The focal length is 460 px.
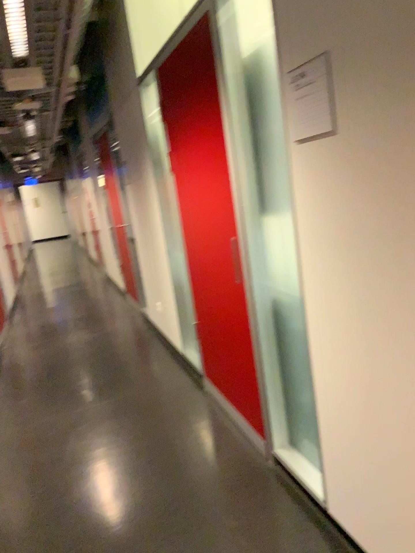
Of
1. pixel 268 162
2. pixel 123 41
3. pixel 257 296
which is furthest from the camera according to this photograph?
pixel 123 41

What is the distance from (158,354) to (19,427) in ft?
4.32

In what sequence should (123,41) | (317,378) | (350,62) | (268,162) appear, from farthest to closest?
(123,41) > (268,162) > (317,378) > (350,62)

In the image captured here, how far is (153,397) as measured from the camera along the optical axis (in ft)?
10.4

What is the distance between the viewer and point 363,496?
157cm

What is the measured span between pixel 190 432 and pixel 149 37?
277cm

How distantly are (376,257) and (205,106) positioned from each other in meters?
1.38

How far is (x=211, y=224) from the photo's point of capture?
253 centimetres

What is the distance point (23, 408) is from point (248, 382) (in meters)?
1.77

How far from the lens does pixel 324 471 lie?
179 cm

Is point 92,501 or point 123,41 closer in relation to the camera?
point 92,501

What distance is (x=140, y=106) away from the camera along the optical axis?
3.55 meters

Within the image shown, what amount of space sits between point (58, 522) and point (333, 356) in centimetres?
147

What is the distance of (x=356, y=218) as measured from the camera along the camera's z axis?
1274 mm

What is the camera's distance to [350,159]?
126 cm

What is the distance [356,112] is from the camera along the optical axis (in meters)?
1.18

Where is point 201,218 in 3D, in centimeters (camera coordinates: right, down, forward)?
(-3, -31, 269)

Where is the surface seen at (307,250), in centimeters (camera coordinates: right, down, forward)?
(35, -7, 162)

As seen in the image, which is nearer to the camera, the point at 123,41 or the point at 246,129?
the point at 246,129

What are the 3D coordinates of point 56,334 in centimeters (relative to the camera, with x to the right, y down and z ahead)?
(-161, 69, 491)

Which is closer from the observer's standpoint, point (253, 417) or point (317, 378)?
point (317, 378)

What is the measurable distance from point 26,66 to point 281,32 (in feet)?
6.46

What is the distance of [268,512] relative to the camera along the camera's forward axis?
76.7 inches
